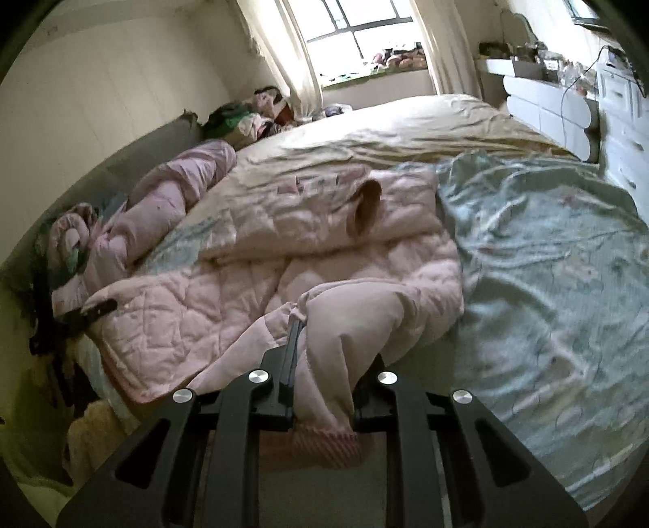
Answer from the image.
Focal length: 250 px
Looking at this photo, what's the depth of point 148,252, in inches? about 36.6 inches
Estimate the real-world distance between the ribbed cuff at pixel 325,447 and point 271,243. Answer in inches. about 15.7 inches
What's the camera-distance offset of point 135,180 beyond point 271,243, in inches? about 35.0 inches
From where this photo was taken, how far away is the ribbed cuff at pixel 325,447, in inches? about 2.7 inches
